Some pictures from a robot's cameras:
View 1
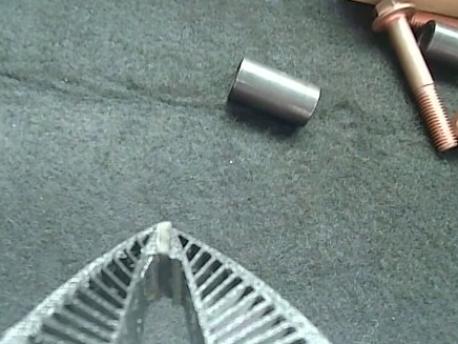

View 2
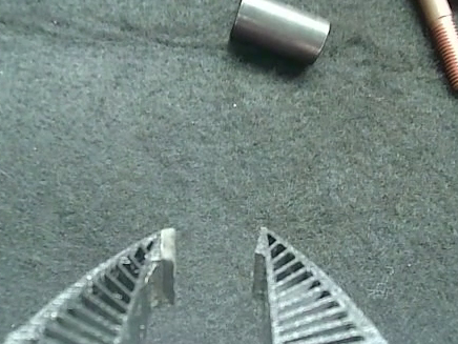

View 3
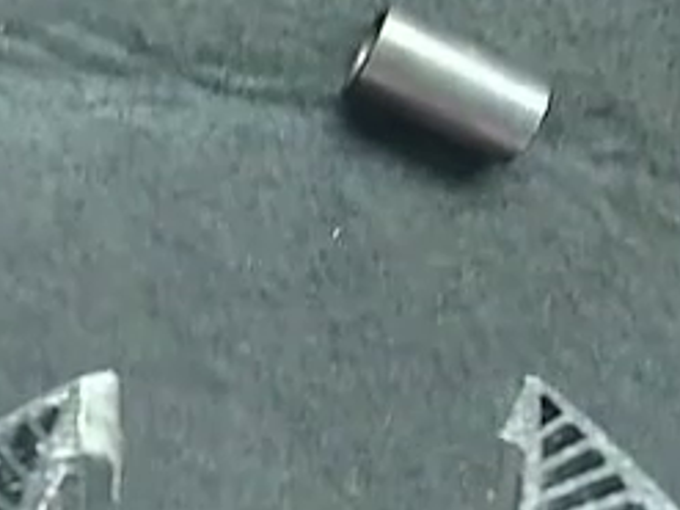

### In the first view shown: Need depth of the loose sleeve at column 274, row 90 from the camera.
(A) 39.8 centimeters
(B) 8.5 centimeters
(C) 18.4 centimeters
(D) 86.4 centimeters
(C)

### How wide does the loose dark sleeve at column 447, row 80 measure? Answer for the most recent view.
1.6 centimeters.

